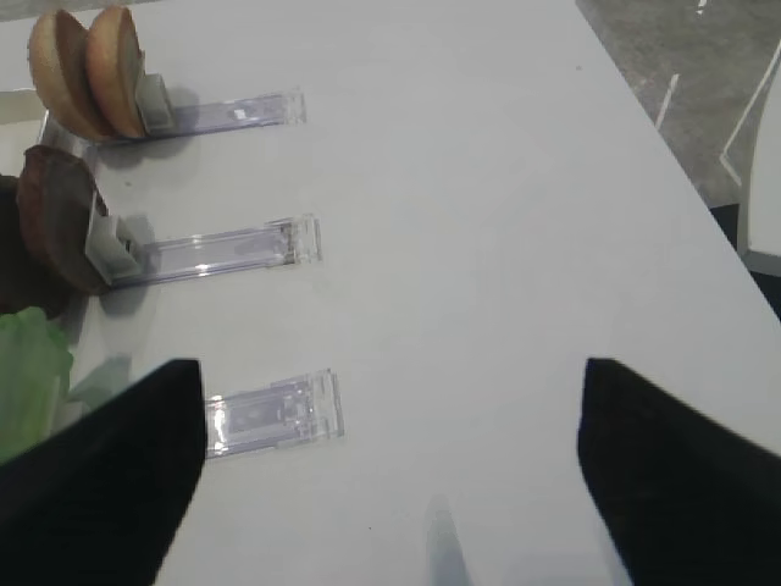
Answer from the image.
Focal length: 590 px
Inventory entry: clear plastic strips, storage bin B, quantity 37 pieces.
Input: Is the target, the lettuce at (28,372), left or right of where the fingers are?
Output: left
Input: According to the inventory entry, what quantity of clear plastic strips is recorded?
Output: The recorded quantity is 37 pieces.
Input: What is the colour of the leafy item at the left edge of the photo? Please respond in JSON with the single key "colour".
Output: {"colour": "green"}
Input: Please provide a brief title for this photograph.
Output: Toy Burger Ingredients on a White Table
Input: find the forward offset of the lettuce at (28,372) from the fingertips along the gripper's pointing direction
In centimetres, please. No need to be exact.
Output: 14 centimetres
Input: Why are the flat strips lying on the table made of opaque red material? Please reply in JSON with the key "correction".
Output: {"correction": "The strips are not opaque red; they are clear and transparent."}
